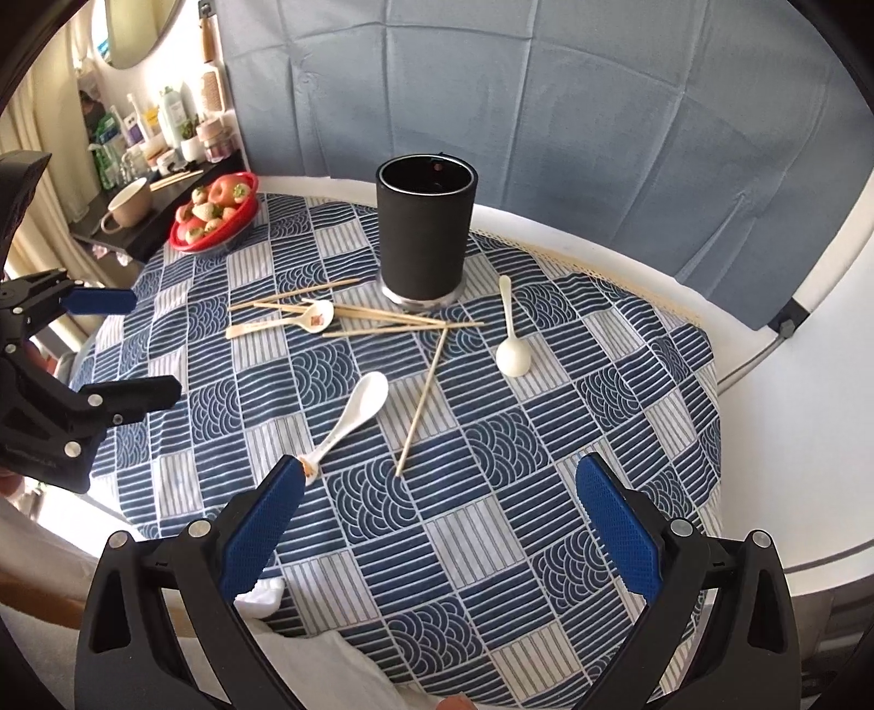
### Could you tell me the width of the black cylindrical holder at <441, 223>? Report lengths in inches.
Approximately 3.8in.

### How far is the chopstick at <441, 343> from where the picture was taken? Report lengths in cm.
38.8cm.

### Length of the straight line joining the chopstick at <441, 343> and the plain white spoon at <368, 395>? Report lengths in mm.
It's about 108mm.

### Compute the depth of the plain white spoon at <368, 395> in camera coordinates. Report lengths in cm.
The depth is 33.1cm.

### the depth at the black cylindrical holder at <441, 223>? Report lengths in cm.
Looks like 31.6cm.

